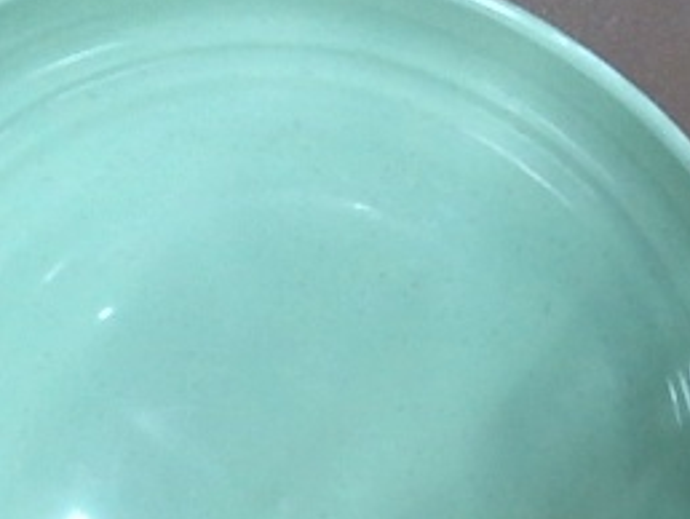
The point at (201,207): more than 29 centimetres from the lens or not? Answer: No.
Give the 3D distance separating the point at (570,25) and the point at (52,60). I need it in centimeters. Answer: About 8.9 centimetres.
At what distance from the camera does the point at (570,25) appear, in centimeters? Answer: About 18.5 centimetres.
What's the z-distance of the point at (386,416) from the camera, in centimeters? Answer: About 19.4 centimetres.
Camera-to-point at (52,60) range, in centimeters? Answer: About 18.5 centimetres.
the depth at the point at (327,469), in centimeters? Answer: About 19.7 centimetres.
